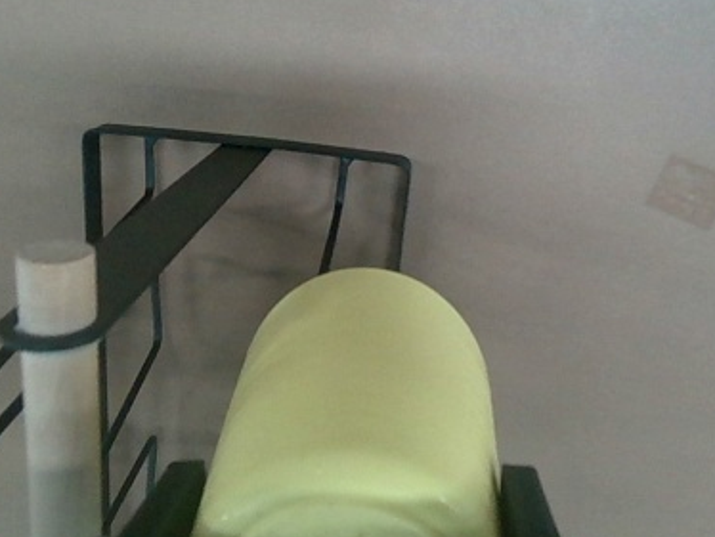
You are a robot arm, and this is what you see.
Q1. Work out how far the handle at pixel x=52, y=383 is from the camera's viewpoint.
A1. 6.0 inches

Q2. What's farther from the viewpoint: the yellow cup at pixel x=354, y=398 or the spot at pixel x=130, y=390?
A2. the spot at pixel x=130, y=390

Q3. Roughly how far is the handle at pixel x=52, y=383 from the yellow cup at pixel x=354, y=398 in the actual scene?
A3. 2.5 inches

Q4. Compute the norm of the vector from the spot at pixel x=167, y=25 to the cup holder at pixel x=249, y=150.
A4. 2.2 inches

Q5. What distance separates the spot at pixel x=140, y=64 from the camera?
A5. 11.6 inches

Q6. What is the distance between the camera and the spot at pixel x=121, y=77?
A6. 11.7 inches

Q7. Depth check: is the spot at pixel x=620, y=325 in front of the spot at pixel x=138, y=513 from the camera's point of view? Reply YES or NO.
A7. NO

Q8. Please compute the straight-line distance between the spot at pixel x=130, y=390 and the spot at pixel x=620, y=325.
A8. 8.6 inches

